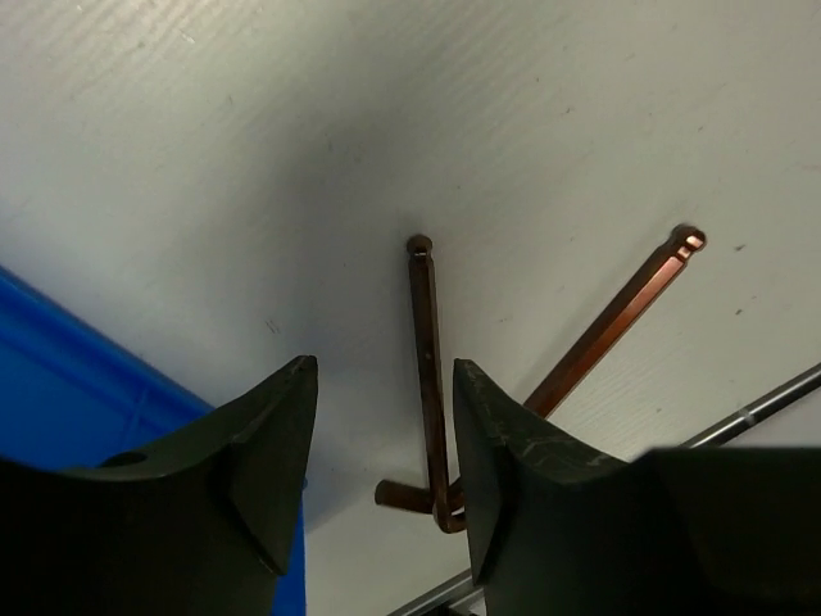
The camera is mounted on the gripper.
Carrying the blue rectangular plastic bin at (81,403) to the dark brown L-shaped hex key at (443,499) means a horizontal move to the right in the frame.
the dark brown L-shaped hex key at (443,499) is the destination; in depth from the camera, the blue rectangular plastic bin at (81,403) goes farther
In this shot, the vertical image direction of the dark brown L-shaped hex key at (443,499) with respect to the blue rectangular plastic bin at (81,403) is down.
